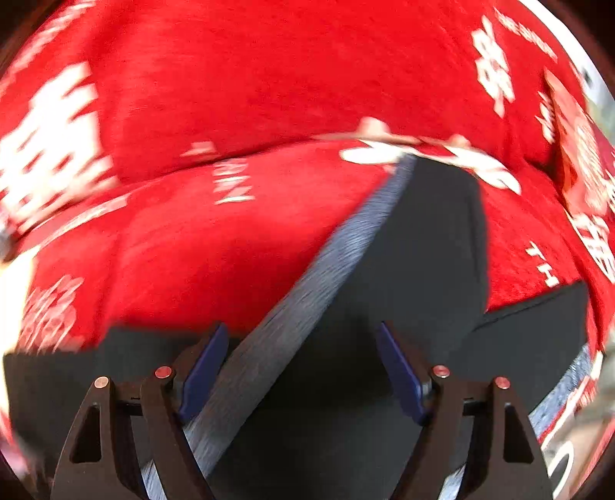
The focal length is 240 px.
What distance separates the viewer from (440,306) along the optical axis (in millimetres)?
164

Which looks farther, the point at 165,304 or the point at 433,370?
the point at 165,304

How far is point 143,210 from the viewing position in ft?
0.949

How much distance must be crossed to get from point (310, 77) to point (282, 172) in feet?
0.441

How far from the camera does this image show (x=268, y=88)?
0.767 ft

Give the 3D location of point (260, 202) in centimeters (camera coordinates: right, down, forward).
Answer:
(-4.8, -6.8, 26.4)

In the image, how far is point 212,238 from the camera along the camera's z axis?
0.234 metres

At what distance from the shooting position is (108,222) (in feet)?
0.910

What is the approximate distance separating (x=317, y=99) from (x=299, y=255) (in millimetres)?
212

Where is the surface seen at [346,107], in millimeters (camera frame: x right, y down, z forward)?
(60, -211, 272)

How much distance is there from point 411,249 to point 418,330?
0.073 metres

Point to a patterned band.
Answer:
[326, 262]

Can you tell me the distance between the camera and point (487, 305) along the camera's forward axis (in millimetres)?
173

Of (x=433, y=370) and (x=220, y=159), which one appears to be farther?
(x=220, y=159)

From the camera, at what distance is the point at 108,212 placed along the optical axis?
28.2 centimetres

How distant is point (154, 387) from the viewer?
0.063 meters

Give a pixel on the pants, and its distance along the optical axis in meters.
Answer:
(423, 250), 0.194 meters

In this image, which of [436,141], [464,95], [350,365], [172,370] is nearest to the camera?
[172,370]

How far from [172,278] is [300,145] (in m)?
0.250
